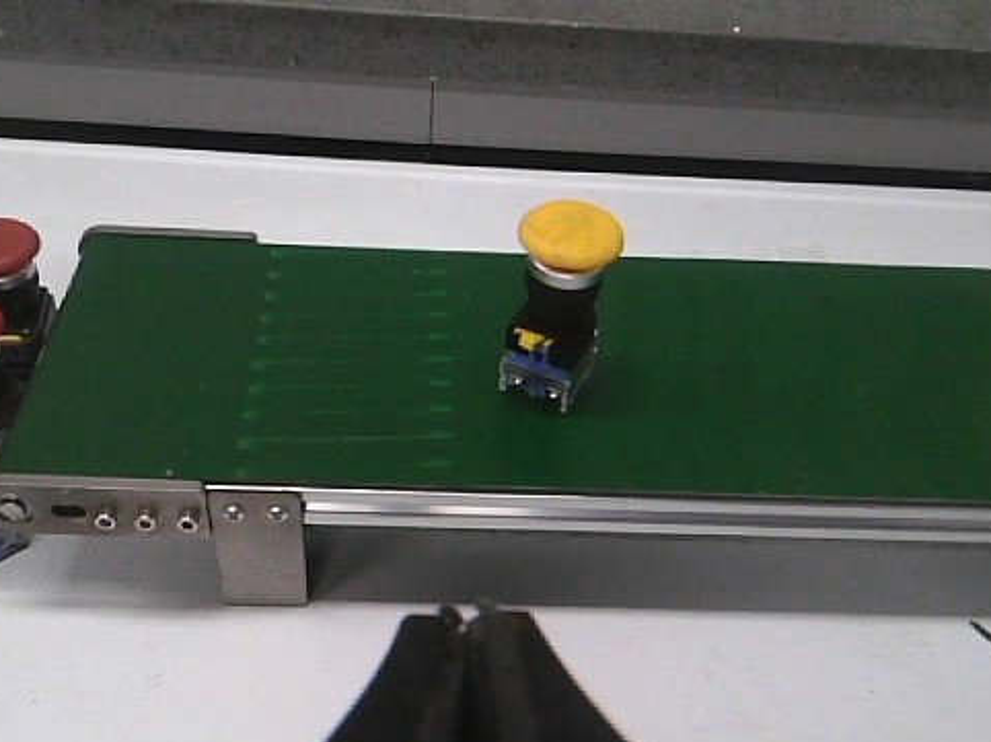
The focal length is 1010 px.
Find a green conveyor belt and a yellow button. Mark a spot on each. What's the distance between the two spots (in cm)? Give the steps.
Green conveyor belt: at (223, 360), depth ≈ 40.7 cm
Yellow button: at (570, 235), depth ≈ 35.9 cm
Offset across the image ≈ 14.1 cm
Depth offset = 40.7 - 35.9 = 4.8 cm
Total distance = √(offset across the image² + depth offset²) = √(14.1² + 4.8²) = 14.9 cm
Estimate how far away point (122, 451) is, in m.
0.368
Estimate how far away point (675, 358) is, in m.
0.425
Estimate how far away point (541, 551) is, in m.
0.437
